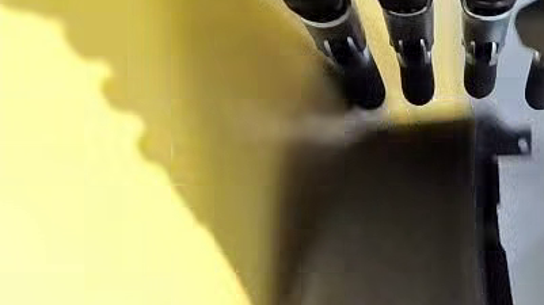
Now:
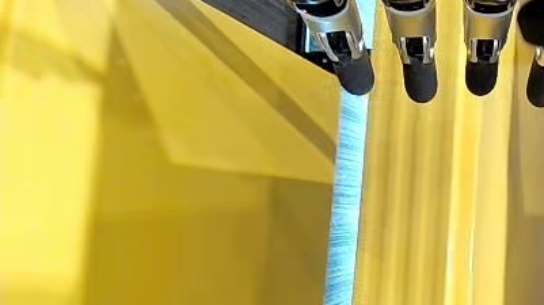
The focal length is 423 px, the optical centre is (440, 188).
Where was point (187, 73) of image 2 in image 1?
out of view
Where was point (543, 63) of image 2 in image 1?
on the gripper
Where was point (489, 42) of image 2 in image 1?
on the gripper
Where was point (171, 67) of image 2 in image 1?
out of view
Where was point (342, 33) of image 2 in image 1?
on the gripper
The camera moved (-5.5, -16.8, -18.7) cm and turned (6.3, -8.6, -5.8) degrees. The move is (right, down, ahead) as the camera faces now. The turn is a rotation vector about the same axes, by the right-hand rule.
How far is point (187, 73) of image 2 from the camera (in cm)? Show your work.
Match in image 1: out of view, so can't triangulate
Depth ≈ 42.2 cm
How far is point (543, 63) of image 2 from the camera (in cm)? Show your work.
Match in image 1: it moves with the camera, so can't triangulate
Depth ≈ 14.4 cm
